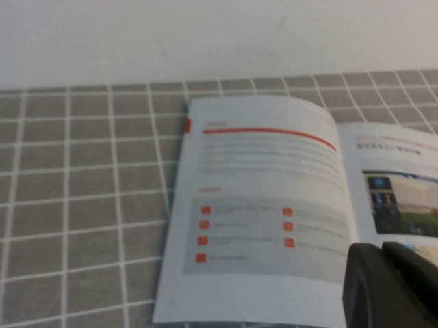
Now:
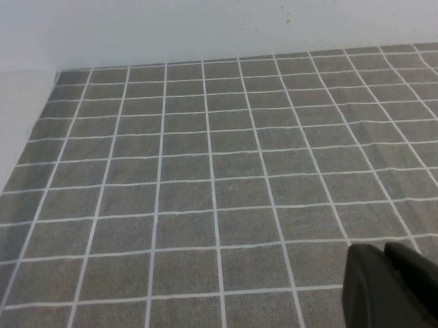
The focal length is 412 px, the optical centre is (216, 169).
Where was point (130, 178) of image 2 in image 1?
out of view
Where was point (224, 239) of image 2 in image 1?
out of view
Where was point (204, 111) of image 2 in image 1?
[64, 170]
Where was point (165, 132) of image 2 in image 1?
[18, 203]
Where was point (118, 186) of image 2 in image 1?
out of view
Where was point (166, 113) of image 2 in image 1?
[20, 172]
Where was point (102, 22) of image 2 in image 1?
out of view
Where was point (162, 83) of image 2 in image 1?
[16, 123]
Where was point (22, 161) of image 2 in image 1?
out of view
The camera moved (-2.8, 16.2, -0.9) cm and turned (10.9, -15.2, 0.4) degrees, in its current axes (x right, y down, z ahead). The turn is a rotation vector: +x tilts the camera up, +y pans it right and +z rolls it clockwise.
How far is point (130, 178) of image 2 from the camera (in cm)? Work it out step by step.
Same point in image 1: out of view, so can't triangulate
Depth by eye ≈ 39.8 cm
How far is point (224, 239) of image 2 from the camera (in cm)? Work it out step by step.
Same point in image 1: out of view, so can't triangulate
Depth by eye ≈ 33.3 cm
